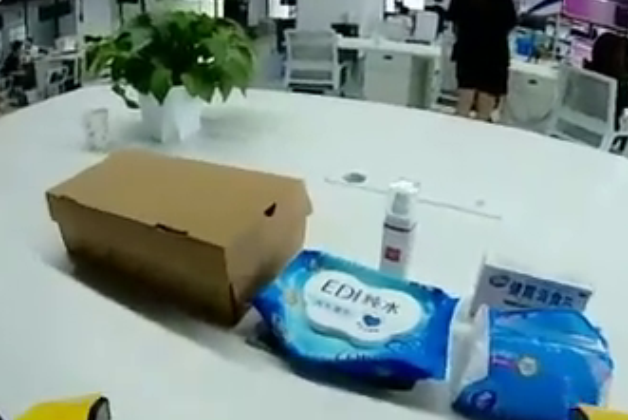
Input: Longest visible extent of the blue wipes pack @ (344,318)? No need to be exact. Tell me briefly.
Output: The object referred to as the blue wipes pack @ (344,318) is roughly 17 centimetres long.
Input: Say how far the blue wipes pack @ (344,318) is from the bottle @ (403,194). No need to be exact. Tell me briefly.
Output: The blue wipes pack @ (344,318) and the bottle @ (403,194) sit about 13 centimetres from each other.
